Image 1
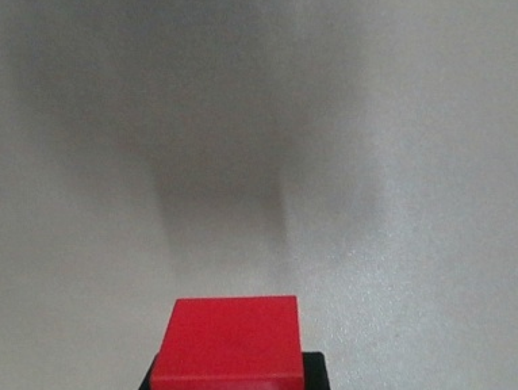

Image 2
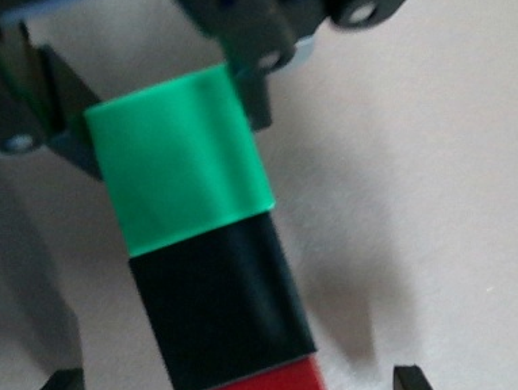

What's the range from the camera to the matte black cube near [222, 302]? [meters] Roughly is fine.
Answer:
0.13
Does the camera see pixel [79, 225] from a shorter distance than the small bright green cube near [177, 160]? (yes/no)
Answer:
No.
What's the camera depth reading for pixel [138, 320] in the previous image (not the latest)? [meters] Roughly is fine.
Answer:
0.23
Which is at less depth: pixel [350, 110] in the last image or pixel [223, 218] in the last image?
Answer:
pixel [223, 218] in the last image
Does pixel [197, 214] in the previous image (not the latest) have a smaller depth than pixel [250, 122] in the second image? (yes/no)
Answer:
No.
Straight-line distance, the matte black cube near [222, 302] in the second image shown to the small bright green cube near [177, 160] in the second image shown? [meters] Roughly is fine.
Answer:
0.04
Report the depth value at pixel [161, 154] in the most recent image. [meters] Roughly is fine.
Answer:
0.13
